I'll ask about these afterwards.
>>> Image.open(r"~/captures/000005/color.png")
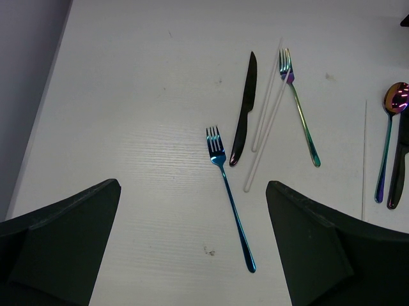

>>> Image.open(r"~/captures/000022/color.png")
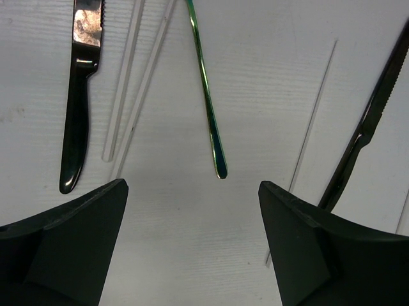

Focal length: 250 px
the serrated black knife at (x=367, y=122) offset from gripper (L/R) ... right by 168 mm
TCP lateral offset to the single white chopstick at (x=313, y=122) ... right by 110 mm
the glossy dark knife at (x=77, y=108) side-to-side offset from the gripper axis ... left by 89 mm
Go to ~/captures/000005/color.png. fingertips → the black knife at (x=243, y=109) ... 282 mm
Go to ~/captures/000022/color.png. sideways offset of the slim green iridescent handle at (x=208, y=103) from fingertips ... right by 10 mm
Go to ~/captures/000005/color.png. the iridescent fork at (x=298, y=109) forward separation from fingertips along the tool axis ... 241 mm
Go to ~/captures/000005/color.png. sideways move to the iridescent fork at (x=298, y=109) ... right by 164 mm
